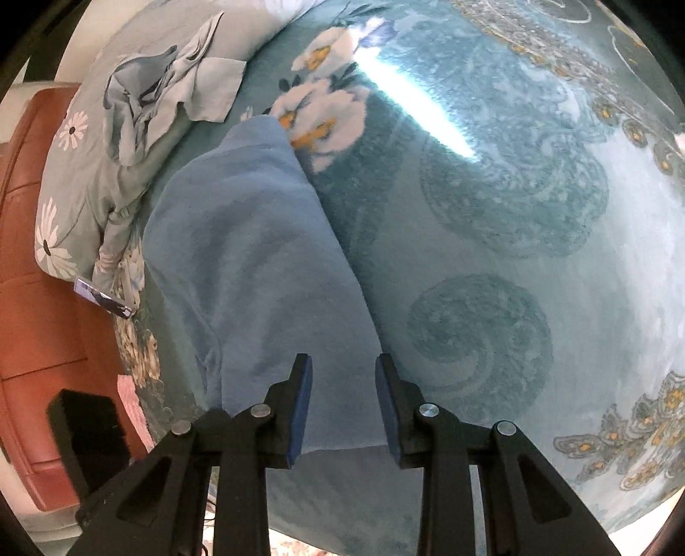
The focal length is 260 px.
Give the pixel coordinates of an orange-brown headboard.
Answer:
(34, 300)

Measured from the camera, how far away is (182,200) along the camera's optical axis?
15.2 centimetres

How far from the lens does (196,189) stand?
0.150m

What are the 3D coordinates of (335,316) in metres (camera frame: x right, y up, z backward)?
(-0.004, -0.012, -0.148)

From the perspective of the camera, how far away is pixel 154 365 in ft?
1.345

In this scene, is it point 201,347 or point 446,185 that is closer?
point 446,185

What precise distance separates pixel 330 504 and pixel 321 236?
0.267 meters

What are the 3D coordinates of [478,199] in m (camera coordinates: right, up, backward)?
(0.074, 0.051, -0.123)

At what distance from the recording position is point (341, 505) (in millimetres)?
208

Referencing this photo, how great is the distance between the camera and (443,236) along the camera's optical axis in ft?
0.448

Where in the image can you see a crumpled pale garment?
(171,90)

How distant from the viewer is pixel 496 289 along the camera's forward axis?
4.86 inches

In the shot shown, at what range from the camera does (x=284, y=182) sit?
0.153 m

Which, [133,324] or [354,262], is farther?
[133,324]

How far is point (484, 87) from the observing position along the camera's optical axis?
0.105 metres

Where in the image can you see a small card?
(103, 300)

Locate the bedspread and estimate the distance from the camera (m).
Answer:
(514,257), 0.116 m

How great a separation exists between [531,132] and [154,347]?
0.576m

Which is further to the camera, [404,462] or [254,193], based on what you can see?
[254,193]

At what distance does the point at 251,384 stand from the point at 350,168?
6.24 inches

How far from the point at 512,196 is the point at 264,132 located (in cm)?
16.3

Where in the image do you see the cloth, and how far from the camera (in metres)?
[257, 265], 0.153 metres
